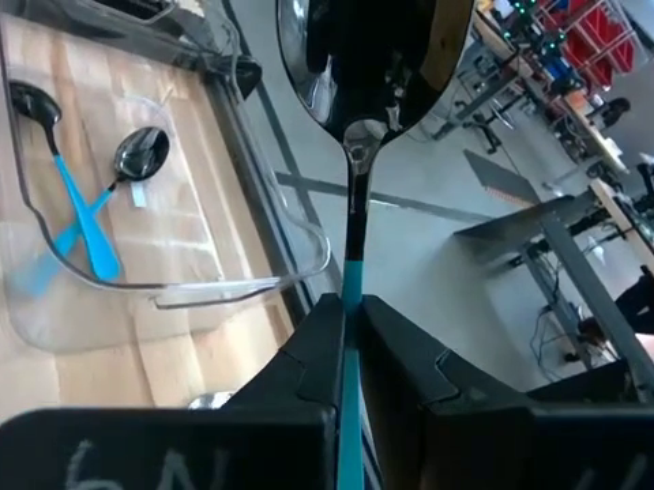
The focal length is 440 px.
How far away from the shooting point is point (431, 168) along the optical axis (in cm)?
320.5

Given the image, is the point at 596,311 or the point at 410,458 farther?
the point at 596,311

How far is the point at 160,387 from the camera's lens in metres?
0.278

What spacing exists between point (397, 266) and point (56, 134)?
197.6 centimetres

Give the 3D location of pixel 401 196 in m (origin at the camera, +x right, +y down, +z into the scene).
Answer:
(0.438, -0.288, 2.640)

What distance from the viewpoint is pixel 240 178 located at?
43.2 cm

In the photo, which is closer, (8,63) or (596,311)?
(8,63)

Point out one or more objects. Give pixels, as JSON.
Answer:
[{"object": "teal-handled spoon", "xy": [352, 204]}]

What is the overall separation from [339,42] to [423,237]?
2520 millimetres

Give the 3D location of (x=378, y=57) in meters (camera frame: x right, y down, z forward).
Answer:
(0.011, -0.042, 0.098)

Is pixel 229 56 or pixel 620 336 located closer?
pixel 229 56

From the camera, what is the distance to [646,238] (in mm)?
2309

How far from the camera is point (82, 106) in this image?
0.351 m

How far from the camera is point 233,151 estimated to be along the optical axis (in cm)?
44.2

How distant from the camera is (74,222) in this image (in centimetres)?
29.2

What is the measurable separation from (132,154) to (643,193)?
10.221 feet

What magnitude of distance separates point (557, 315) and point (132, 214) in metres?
2.881

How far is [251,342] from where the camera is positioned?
0.343 m
